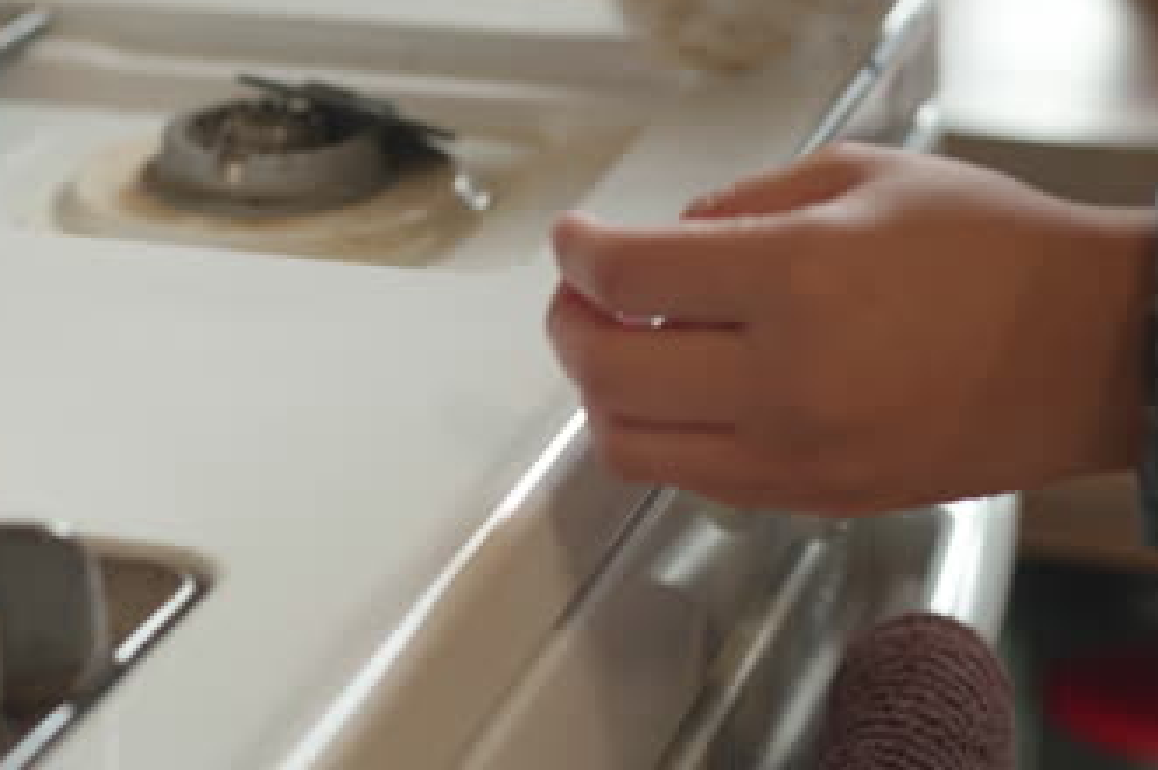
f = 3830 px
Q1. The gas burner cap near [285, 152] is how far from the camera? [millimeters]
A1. 1071 mm

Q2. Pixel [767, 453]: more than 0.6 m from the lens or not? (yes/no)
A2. yes

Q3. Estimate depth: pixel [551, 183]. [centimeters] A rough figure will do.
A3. 110 cm

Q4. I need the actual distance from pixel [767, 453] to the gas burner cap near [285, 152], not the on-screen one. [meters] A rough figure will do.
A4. 0.26 m

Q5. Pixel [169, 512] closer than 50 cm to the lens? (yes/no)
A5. no

